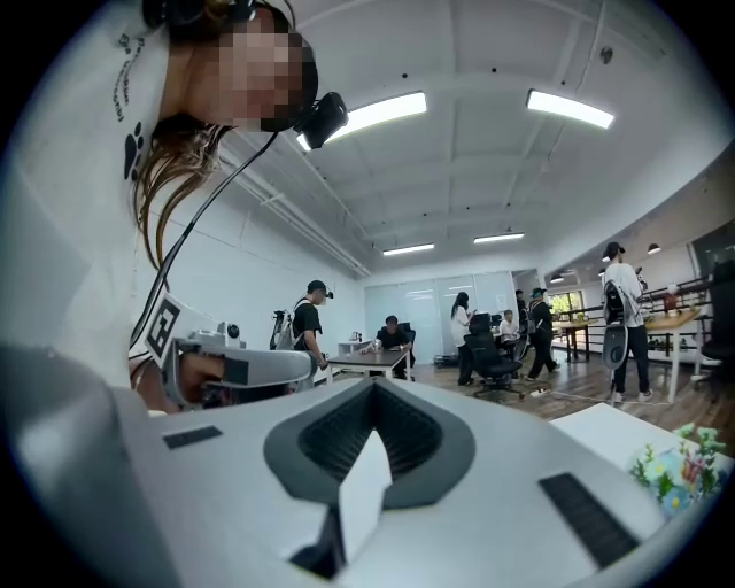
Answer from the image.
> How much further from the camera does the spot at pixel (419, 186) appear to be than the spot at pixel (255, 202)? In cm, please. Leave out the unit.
98
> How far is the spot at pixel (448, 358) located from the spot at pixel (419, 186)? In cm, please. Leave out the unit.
419
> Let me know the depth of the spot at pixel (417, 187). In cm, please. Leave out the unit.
321
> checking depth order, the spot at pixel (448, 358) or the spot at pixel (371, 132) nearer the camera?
spot at pixel (371, 132)
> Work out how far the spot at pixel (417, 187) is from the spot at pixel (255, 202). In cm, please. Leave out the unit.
301
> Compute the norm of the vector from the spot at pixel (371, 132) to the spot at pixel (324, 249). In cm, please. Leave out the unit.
257
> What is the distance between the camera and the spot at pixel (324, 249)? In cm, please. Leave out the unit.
390
